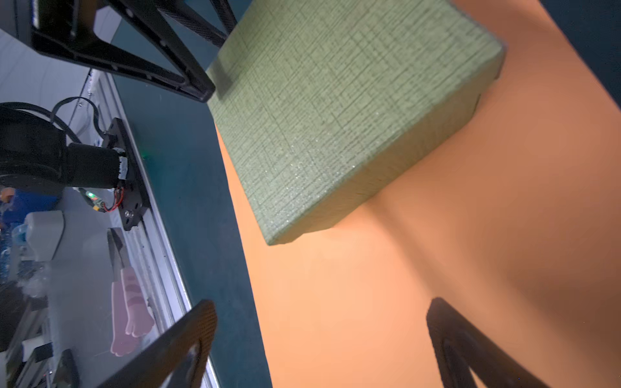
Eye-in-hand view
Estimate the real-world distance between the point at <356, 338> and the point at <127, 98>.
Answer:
52.9 centimetres
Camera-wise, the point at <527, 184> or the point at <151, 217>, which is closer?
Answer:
The point at <527, 184>
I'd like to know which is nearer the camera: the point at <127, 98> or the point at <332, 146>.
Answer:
The point at <332, 146>
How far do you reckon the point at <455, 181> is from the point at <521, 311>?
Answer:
7.8 centimetres
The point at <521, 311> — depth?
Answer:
12.5 centimetres
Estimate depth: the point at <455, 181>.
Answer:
14.6 centimetres
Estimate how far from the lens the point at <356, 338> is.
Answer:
16.7 centimetres
